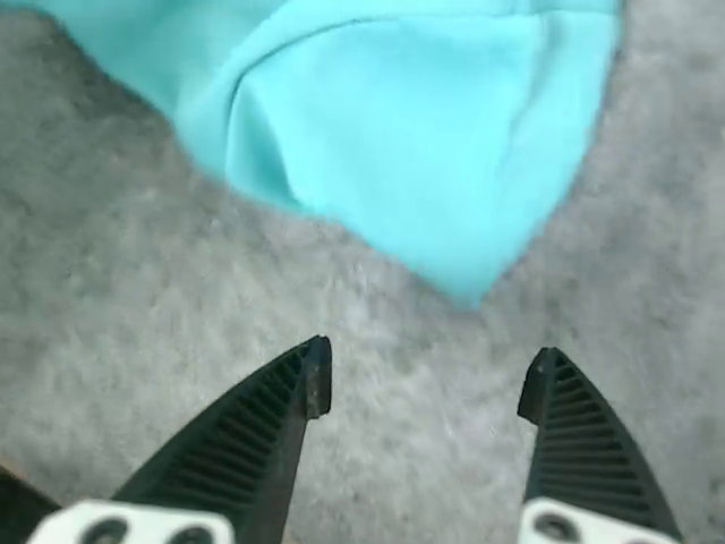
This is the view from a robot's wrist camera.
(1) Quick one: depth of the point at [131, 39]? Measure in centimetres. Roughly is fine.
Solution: 14 centimetres
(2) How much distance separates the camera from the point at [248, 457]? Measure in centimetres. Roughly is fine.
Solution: 9 centimetres
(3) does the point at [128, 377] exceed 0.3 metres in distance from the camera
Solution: no
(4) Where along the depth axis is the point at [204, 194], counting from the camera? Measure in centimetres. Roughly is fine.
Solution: 15 centimetres
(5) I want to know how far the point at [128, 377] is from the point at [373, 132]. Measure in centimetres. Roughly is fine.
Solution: 12 centimetres
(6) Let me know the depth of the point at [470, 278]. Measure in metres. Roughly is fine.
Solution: 0.16 metres
